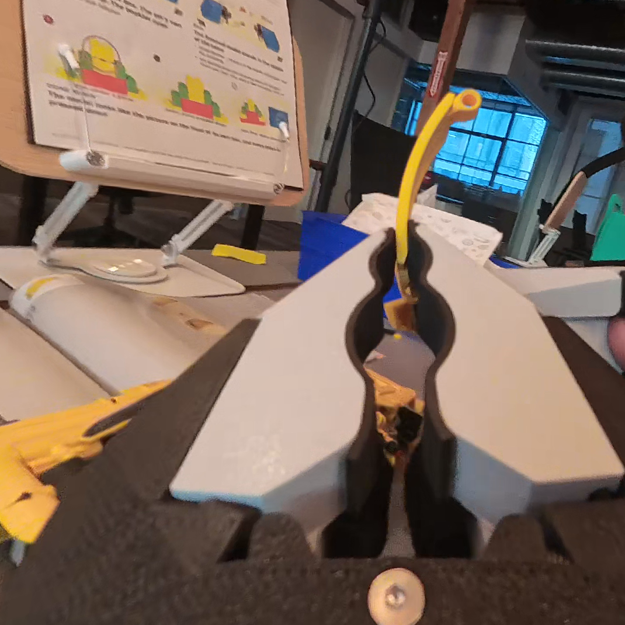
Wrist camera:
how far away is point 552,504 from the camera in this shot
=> 0.06 meters
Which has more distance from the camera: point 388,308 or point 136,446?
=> Point 388,308
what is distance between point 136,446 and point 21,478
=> 0.14 meters
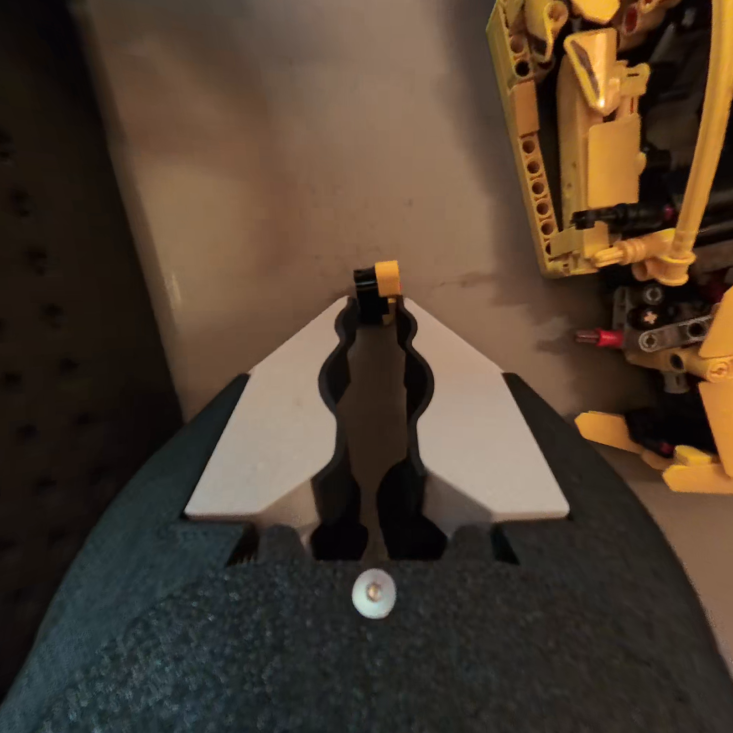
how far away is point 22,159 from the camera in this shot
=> 0.13 meters
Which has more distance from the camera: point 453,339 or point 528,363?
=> Point 528,363
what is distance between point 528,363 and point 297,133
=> 0.14 meters
